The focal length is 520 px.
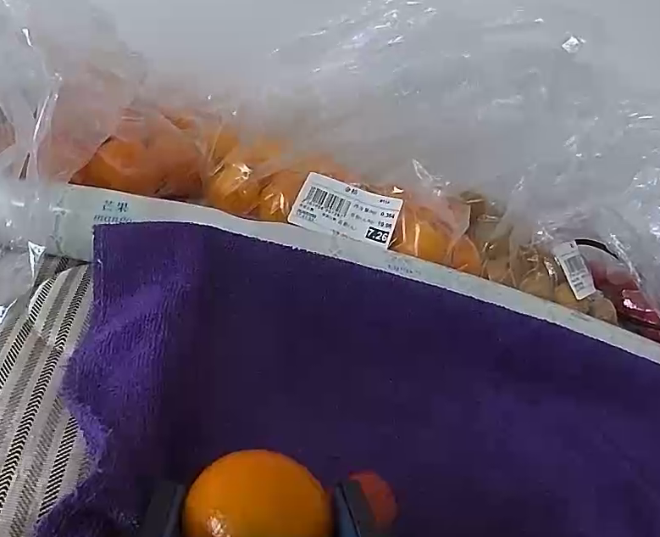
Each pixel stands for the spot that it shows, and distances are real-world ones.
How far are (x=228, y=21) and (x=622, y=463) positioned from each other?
337mm

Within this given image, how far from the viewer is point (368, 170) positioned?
12.48 inches

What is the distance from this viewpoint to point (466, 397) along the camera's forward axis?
214 millimetres

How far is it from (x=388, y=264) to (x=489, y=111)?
0.568 ft

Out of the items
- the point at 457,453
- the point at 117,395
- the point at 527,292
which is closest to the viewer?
the point at 117,395

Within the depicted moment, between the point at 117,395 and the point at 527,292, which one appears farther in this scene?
the point at 527,292

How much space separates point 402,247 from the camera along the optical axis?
0.28m

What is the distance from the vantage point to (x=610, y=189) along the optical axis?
33.5cm

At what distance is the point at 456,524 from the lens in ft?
0.52

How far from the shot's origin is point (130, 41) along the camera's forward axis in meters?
0.31

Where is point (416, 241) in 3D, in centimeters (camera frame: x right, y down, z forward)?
(4.7, -1.5, 28.3)

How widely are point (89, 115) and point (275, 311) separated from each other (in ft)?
0.43

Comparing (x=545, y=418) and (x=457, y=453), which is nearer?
(x=457, y=453)

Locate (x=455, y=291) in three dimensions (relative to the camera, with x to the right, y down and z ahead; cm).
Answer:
(5.6, 0.9, 23.0)

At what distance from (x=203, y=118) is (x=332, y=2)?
115mm

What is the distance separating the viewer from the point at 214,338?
173 mm

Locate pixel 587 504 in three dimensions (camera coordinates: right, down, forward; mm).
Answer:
(112, 92, 184)

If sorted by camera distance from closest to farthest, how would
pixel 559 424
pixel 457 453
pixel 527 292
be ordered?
pixel 457 453 < pixel 559 424 < pixel 527 292

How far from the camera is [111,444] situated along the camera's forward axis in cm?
10.3

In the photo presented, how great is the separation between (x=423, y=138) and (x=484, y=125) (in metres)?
0.05

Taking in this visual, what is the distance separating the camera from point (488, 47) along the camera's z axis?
328 mm

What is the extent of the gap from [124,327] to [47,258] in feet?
0.33

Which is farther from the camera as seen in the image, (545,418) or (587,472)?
(545,418)
